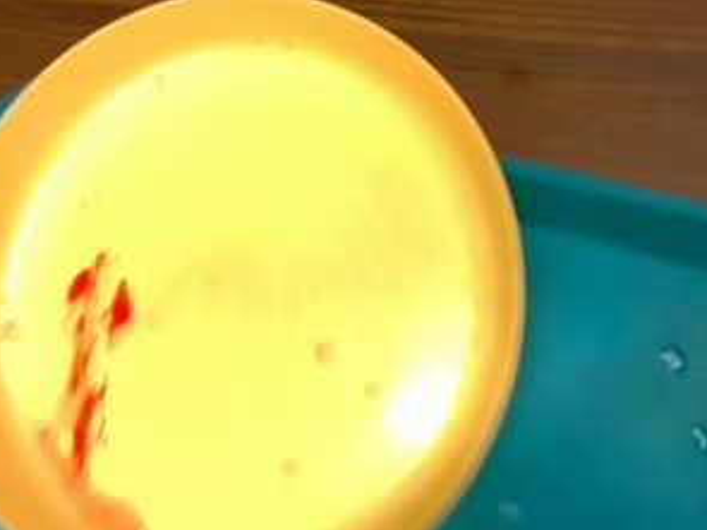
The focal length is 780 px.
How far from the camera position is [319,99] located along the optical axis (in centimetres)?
24.5

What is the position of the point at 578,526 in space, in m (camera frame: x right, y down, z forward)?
(0.063, 0.073, 0.210)

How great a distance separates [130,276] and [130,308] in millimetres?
10

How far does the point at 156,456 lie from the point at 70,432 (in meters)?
0.032

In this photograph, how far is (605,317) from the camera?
0.733 feet

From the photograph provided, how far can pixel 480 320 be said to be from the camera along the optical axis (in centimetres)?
21.5

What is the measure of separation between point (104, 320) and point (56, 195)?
0.045 m

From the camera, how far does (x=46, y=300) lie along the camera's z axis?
0.859 feet

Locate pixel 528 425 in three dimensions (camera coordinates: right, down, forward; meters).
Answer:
(0.051, 0.046, 0.221)

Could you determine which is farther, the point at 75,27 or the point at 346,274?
the point at 75,27

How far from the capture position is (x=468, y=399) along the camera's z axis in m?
0.210

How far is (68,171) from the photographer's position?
0.261 m

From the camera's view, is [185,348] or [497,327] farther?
[185,348]

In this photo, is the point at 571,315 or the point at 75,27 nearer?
the point at 571,315

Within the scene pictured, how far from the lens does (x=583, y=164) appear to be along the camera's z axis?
0.243 m

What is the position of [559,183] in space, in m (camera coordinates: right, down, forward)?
(0.060, -0.024, 0.227)

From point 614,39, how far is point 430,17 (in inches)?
2.44

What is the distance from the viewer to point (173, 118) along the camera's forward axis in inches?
10.15

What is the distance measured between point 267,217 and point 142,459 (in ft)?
0.281

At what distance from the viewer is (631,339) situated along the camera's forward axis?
0.722 ft

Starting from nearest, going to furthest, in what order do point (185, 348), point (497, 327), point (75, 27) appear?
point (497, 327) < point (185, 348) < point (75, 27)

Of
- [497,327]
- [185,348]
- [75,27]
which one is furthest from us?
[75,27]

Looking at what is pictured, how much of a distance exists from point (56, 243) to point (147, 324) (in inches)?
1.69
